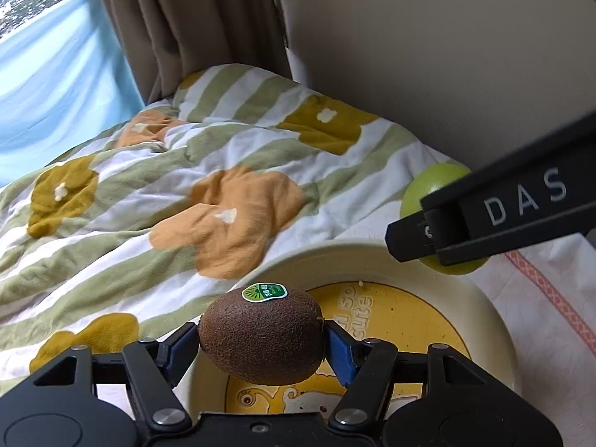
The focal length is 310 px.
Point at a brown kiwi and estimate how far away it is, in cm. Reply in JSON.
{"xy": [263, 337], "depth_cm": 12.1}
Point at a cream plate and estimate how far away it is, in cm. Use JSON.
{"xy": [493, 310], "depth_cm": 15.0}
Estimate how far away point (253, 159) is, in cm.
60.8
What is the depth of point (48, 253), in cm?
56.0
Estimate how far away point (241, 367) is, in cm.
12.5
